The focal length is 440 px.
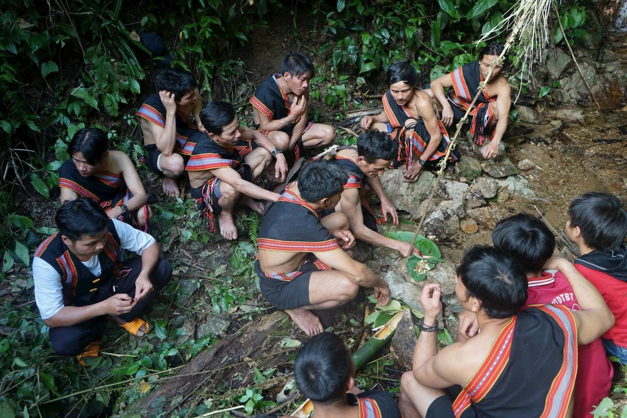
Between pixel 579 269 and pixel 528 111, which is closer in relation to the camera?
pixel 579 269

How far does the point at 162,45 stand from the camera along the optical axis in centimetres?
527

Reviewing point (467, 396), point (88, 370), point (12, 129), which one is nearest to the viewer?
point (467, 396)

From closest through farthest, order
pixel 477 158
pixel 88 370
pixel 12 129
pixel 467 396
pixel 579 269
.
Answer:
pixel 467 396 → pixel 579 269 → pixel 88 370 → pixel 12 129 → pixel 477 158

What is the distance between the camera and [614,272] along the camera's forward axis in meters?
2.72

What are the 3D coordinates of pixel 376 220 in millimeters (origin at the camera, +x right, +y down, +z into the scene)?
(664, 123, 4562)

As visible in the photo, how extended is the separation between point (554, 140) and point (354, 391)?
15.0ft

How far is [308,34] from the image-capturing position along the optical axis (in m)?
6.53

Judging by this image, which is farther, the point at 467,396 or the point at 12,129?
the point at 12,129

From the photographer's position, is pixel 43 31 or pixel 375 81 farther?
pixel 375 81

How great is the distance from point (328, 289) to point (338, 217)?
2.11ft

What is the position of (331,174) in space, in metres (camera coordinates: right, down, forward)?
(0.13, -0.25, 3.18)

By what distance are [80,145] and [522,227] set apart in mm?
3575

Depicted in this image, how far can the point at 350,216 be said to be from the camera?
395 cm

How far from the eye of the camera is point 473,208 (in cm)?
482

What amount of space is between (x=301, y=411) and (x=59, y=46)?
4.66m

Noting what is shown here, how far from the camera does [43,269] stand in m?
3.12

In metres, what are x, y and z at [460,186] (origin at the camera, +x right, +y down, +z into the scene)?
(1.65, -0.25, 4.91)

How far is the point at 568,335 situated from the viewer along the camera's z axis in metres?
2.20

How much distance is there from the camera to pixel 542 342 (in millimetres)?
2166

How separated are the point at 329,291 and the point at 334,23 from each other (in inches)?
169

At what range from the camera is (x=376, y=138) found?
3744mm

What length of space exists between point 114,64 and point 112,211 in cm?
201
